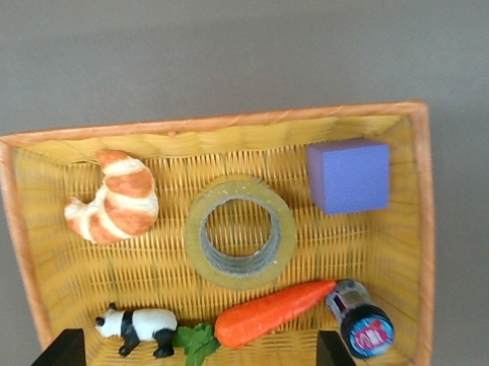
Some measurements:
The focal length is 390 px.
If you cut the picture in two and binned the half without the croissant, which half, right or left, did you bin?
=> right
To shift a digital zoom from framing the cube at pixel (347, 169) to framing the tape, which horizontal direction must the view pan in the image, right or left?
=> left
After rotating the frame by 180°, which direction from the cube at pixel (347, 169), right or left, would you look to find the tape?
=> right
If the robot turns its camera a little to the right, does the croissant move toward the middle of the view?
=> no
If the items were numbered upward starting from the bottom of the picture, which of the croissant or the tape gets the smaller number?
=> the tape
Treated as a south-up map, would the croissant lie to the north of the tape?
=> no
